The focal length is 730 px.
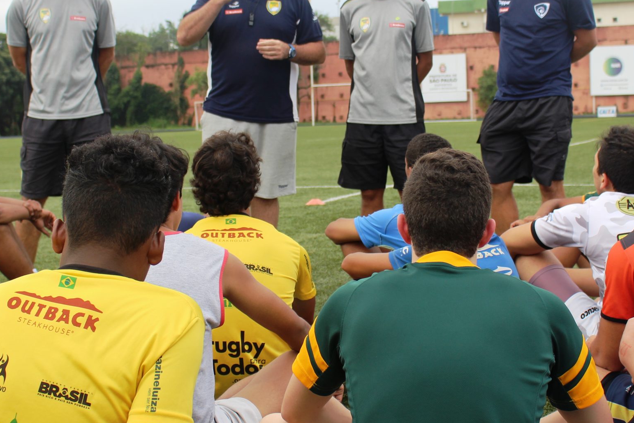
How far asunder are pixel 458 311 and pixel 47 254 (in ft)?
19.8

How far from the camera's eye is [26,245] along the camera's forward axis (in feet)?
17.8

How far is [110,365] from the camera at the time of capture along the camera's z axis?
4.73 feet

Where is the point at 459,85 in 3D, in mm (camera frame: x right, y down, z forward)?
(11532, -10163, 57976)

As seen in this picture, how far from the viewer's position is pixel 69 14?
558 centimetres

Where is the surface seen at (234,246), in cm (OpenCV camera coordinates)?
(-33, 14, 295)

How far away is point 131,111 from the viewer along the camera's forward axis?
58.8m

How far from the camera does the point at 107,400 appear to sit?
1441 millimetres

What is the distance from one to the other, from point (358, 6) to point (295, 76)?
38.2 inches

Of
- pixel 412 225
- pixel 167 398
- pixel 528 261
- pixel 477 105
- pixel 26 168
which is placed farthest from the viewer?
pixel 477 105

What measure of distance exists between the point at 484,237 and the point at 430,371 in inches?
18.1

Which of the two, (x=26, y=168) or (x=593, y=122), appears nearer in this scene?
(x=26, y=168)

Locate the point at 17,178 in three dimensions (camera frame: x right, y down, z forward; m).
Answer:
(-6.13, -0.69, 15.13)

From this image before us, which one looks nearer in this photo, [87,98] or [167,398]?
[167,398]

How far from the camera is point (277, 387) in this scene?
2702mm

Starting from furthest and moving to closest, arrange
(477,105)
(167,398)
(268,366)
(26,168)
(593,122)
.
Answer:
(477,105), (593,122), (26,168), (268,366), (167,398)

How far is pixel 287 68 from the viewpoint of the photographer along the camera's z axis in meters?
5.39

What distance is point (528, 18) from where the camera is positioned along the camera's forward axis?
554 centimetres

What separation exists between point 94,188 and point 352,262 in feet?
6.78

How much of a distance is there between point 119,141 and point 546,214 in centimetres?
270

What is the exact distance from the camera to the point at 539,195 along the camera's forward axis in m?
9.37

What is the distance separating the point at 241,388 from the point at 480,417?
4.81 feet

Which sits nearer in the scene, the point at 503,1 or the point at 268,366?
the point at 268,366
